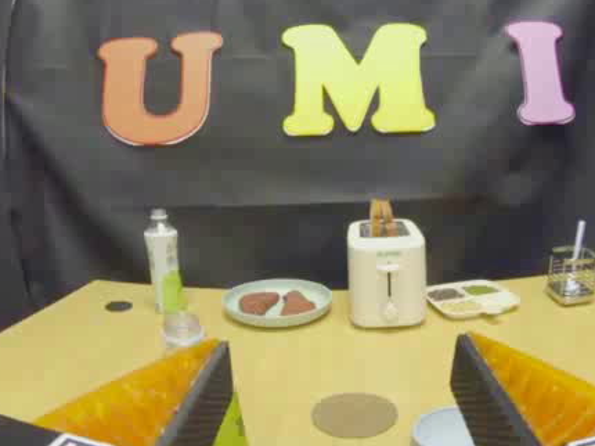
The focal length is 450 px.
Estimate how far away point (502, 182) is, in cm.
100.1
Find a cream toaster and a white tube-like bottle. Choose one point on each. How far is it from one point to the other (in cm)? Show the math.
Cream toaster: pixel (386, 273), depth: about 66.6 cm
White tube-like bottle: pixel (162, 259), depth: about 72.7 cm
Gap across the image: about 38.5 cm
Depth gap = 72.7 - 66.6 = 6.1 cm
Straight-line distance = sqrt(gap across the image^2 + depth gap^2) = sqrt(38.5^2 + 6.1^2) = 39.0 cm
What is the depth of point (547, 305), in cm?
70.5
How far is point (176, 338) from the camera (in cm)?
26.5
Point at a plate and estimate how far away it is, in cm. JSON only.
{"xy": [277, 302], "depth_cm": 78.2}
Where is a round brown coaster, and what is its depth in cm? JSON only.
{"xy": [354, 414], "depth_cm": 41.8}
